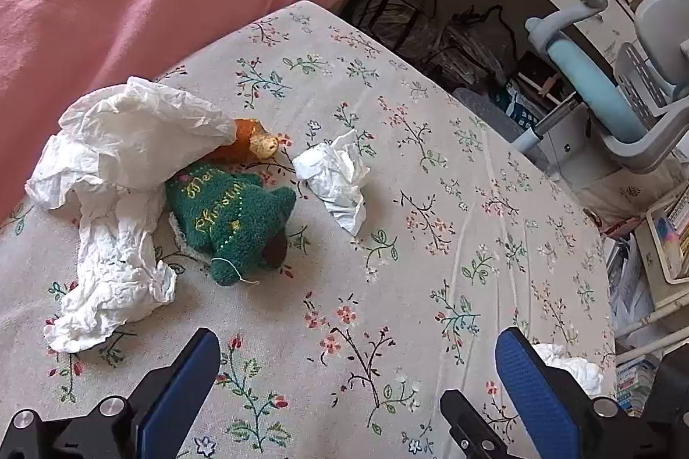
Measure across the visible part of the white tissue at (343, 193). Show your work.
Actual size ≈ 5.3 cm
Opposite edges: (322, 143), (358, 229)
Size in pixels = √((358 − 322)² + (229 − 143)²) = 93 px
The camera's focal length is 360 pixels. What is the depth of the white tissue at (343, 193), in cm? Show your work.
Distance = focal length × actual size / size in pixels = 360 × 5.3 / 93 = 20.5 cm
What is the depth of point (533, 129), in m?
0.850
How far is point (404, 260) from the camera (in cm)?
22.0
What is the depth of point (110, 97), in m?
0.119
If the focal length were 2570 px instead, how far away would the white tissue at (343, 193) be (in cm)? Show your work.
Distance = focal length × actual size / size in pixels = 2570 × 5.3 / 93 = 146.5 cm
